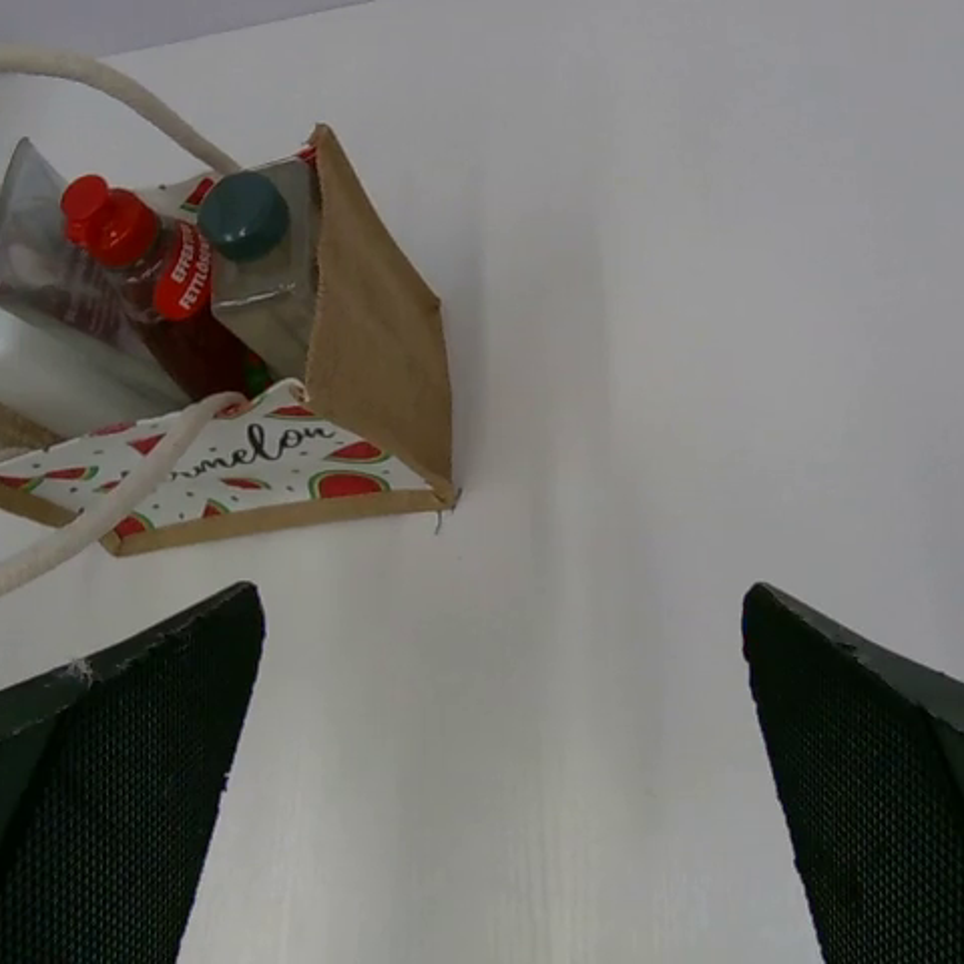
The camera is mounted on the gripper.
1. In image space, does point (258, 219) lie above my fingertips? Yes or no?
Yes.
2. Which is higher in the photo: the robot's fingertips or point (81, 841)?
The robot's fingertips.
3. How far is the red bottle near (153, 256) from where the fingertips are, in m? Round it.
0.24 m.
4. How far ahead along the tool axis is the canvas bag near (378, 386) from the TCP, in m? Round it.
0.19 m.
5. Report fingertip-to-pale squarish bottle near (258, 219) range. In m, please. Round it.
0.22 m.
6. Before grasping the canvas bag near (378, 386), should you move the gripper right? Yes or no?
No.
